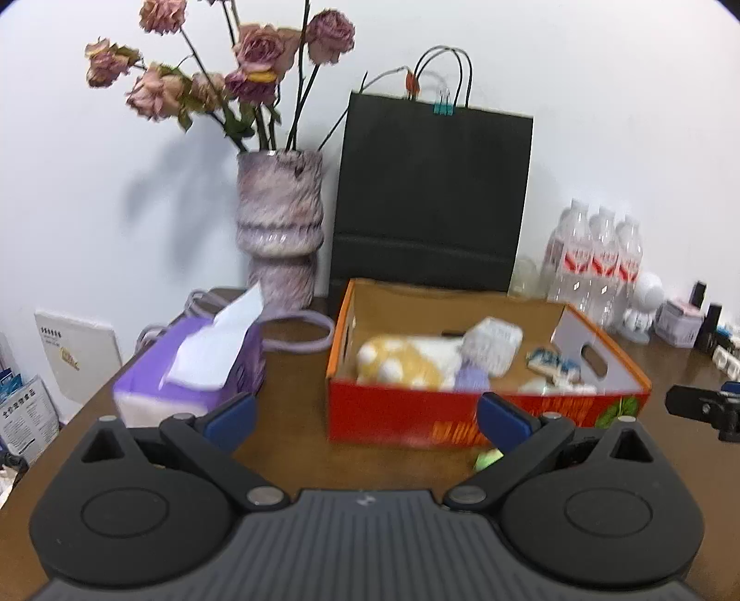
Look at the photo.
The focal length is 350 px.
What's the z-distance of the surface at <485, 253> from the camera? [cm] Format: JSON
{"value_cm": 44.7}

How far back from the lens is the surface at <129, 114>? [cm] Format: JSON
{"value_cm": 49.2}

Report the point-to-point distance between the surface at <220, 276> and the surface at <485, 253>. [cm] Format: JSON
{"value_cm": 47.2}

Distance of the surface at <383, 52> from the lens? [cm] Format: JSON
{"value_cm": 44.0}

